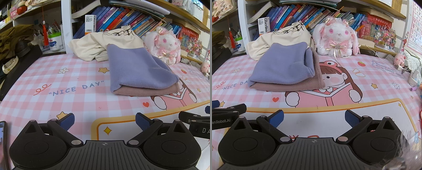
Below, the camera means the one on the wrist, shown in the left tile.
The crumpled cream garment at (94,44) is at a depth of 15.3 in.
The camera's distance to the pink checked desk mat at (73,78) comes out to 11.3 in.
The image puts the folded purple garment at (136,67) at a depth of 10.0 in.
